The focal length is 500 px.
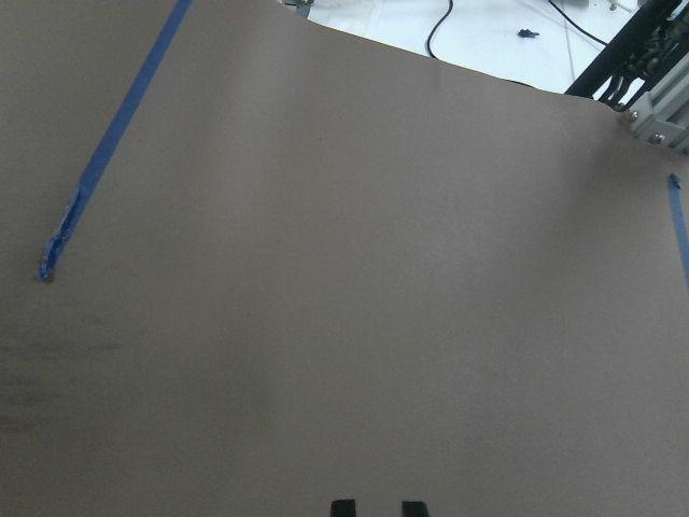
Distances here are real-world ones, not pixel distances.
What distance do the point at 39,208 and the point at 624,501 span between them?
0.349m

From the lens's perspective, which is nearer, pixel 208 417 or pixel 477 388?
pixel 208 417

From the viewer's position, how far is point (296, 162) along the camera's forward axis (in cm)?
32.4

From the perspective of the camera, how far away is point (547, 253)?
13.20 inches

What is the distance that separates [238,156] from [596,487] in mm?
278

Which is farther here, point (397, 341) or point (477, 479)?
point (397, 341)

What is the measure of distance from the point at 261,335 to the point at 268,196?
0.090 meters

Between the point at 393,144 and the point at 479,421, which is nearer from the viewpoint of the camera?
the point at 479,421

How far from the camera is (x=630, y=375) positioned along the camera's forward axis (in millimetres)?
303

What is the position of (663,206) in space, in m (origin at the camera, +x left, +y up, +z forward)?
(-0.245, 0.042, 0.385)

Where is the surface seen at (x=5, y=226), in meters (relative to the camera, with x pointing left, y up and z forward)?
(0.177, 0.018, 0.260)

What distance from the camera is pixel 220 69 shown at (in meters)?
0.348

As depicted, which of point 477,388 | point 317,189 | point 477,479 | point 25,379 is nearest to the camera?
point 25,379

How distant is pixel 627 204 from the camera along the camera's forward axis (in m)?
0.377

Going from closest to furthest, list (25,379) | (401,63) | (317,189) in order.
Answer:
1. (25,379)
2. (317,189)
3. (401,63)

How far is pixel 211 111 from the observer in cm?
32.9

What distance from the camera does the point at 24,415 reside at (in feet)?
0.724

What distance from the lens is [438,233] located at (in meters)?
0.322

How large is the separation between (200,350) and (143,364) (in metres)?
0.027

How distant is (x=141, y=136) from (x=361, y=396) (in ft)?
0.668

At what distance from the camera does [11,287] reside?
0.246 metres

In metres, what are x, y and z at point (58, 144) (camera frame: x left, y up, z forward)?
(0.166, 0.068, 0.290)

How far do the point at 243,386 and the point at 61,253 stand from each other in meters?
0.118
